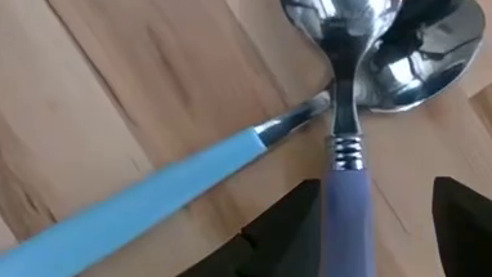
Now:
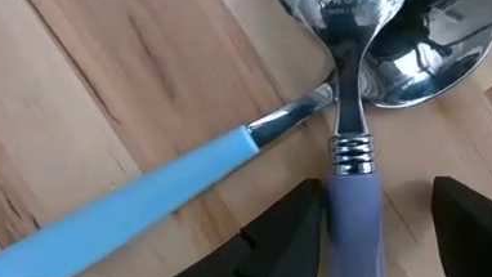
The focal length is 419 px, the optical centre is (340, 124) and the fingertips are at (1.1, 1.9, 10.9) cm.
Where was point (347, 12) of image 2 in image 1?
[343, 25]
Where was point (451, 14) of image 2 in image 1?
[442, 28]
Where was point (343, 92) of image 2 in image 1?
[339, 96]
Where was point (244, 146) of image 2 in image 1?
[252, 145]
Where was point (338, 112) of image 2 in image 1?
[334, 115]
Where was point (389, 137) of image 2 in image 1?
[383, 139]
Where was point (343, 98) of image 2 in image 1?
[339, 102]
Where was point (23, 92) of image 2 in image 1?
[46, 95]
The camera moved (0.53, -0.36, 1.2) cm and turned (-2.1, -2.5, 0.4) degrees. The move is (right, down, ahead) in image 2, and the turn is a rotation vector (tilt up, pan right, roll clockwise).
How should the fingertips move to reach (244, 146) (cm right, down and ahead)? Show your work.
Same point in image 1: (252, 145)
Lens distortion: small
With the camera's turn undone = (252, 145) rotated by (2.1, 2.5, -0.4) degrees = (271, 130)
Parallax in x = 271 - 244 = 27 px
Pixels from centre = 271 - 340 = -69 px
Depth = (focal length * move right - pixels from centre * move ahead) / parallax = (419 * 0.53 - (-69) * 1.2) / 27 = (222.07 - (-82.8)) / 27 = 304.87 / 27 = 11.3 cm
Right of the camera = (x - centre x) * depth / focal length = (244 - 340) * 11.3 / 419 = -2.6 cm
Down from the camera = (y - centre y) * depth / focal length = (146 - 124) * 11.3 / 419 = 0.6 cm
Offset = (right, down, depth) - fingertips = (-2.6, 0.6, 11.3) - (1.1, 1.9, 10.9) = (-3.7, -1.3, 0.4) cm
Between the fingers? maybe
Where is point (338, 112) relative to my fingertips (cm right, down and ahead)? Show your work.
Same point in image 1: (334, 115)
Lens distortion: small, but the shift is too small to rely on once the turn is undone
Depth: about 10.3 cm
Right of the camera = (x - centre x) * depth / focal length = (338 - 340) * 10.3 / 419 = 0.0 cm
Down from the camera = (y - centre y) * depth / focal length = (112 - 124) * 10.3 / 419 = -0.3 cm
Offset = (right, down, depth) - fingertips = (0.0, -0.3, 10.3) - (1.1, 1.9, 10.9) = (-1.1, -2.2, -0.6) cm
Between the fingers? no
